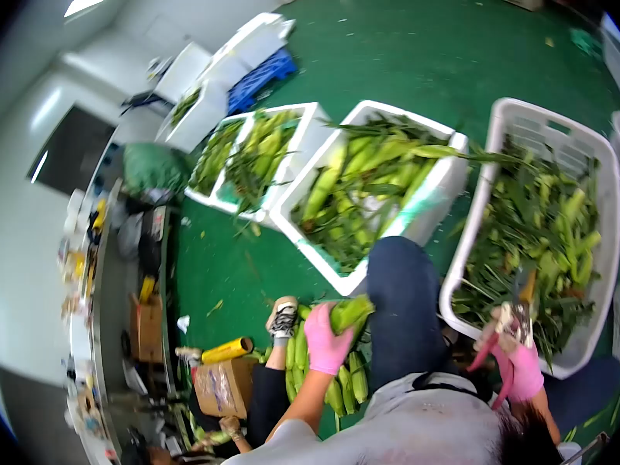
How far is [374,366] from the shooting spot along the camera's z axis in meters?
0.463

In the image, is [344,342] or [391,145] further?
[391,145]

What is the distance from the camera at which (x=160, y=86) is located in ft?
5.700

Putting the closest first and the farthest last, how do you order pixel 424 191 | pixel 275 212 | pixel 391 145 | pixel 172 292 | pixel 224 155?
1. pixel 424 191
2. pixel 391 145
3. pixel 275 212
4. pixel 224 155
5. pixel 172 292

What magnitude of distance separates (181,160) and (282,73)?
4.129 feet

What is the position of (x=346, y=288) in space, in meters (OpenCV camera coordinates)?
(0.098, 0.152, 0.634)

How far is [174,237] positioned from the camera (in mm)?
2093

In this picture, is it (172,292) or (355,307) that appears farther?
(172,292)

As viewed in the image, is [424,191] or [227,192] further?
[227,192]

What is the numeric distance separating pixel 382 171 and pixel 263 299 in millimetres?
887

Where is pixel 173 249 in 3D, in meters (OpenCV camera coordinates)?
(-1.341, 0.174, 2.054)

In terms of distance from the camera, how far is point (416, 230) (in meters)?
0.643

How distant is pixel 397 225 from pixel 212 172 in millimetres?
1084

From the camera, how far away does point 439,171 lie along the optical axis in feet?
1.886

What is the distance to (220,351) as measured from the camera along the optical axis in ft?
3.855

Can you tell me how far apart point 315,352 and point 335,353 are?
0.039 meters

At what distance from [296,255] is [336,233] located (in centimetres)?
40.2

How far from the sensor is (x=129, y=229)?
198.9 cm

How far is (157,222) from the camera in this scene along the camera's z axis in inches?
75.92

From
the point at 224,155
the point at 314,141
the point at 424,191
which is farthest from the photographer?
the point at 224,155

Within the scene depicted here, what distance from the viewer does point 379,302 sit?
45.8 centimetres

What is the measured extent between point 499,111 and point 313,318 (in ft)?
2.410

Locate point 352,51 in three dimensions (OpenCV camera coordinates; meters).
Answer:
(0.341, -1.454, 1.481)
